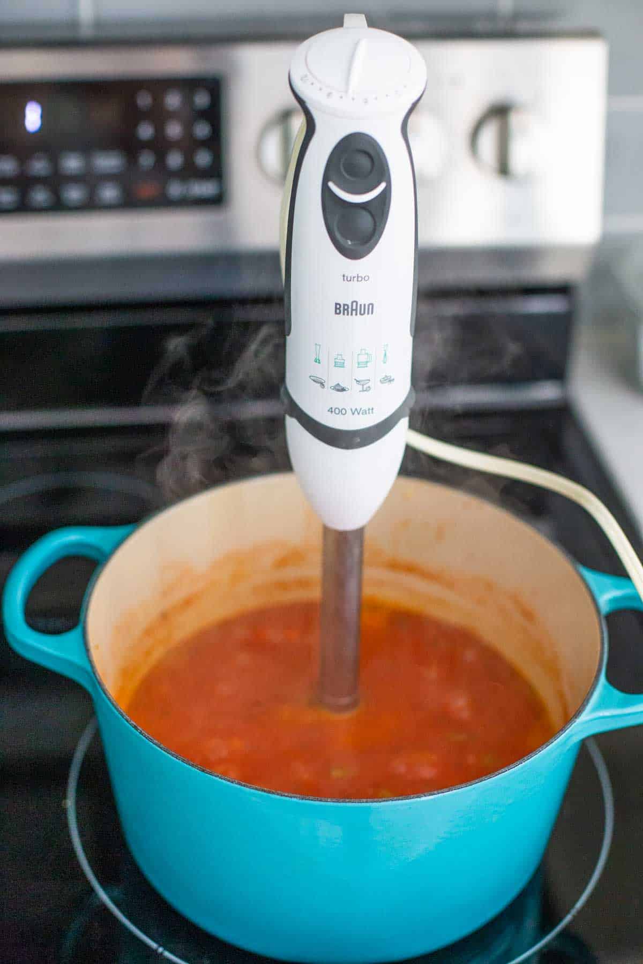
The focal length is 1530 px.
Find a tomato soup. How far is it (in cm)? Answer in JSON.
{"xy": [363, 747], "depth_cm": 77.6}
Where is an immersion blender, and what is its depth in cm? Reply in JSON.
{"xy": [348, 303], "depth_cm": 61.5}
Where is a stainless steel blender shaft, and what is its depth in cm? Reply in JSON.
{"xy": [340, 620], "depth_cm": 73.6}
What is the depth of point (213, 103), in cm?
89.2
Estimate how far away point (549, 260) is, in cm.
95.1
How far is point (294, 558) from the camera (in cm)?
88.6
